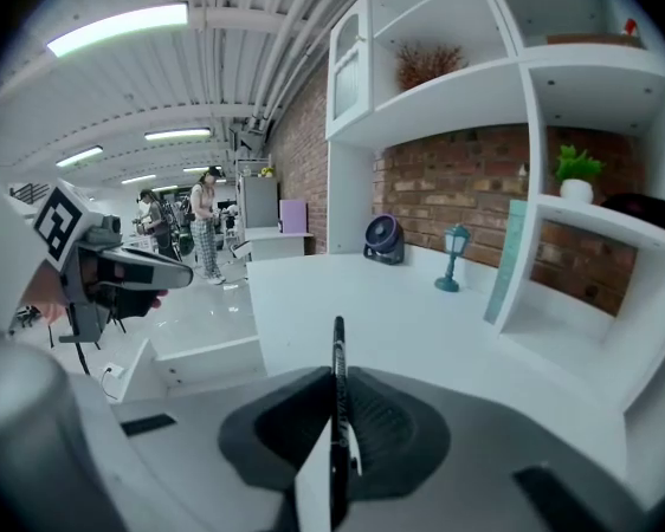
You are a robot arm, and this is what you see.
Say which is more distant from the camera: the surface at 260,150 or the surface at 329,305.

The surface at 260,150

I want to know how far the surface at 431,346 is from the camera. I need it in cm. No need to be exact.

24 centimetres

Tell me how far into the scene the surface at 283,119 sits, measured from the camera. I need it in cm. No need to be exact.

225 centimetres

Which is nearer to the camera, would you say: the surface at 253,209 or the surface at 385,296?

The surface at 385,296

